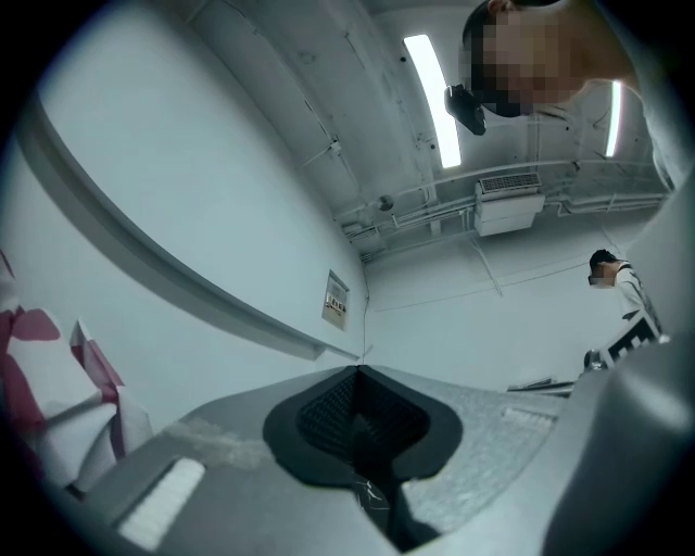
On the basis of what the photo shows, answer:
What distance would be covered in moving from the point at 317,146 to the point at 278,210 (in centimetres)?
91.3

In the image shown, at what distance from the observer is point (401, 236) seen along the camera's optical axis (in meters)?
2.457

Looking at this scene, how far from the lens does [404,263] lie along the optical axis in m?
2.355

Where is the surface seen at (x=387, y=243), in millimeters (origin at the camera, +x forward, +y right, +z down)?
(2569, 591, -601)

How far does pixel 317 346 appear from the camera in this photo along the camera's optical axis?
56.16 inches

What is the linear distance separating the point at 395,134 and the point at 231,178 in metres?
1.649

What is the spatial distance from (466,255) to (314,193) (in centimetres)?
209.5

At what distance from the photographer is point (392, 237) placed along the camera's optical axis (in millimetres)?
2465

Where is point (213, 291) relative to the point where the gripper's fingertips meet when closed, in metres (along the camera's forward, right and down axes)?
(0.613, -0.737, 0.003)

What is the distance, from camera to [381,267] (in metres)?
2.499

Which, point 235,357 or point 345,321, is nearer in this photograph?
point 235,357

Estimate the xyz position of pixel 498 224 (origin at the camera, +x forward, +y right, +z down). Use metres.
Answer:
(1.575, 1.858, -0.713)

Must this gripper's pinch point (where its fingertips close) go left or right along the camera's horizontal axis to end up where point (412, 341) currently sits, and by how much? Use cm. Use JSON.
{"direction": "right", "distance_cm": 69.4}

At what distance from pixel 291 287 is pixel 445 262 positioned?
197.4 cm

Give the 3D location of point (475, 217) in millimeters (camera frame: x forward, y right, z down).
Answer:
(1812, 1673, -852)

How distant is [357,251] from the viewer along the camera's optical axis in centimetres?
252.6

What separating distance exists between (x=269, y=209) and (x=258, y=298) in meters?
0.655

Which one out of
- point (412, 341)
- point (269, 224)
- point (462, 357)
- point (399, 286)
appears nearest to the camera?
point (269, 224)

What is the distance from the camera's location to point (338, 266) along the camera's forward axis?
1836 mm

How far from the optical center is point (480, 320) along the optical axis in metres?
1.492

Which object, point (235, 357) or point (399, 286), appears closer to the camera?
point (235, 357)

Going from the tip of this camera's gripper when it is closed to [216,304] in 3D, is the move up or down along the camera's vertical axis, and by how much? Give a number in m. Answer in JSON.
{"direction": "down", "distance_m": 0.078}

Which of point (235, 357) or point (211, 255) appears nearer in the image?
point (211, 255)

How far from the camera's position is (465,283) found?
5.839ft

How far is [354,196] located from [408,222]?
786mm

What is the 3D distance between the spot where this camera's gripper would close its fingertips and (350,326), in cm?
171.9

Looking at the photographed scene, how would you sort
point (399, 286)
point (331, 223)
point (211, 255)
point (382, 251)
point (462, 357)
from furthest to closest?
point (382, 251) > point (399, 286) > point (331, 223) > point (462, 357) > point (211, 255)
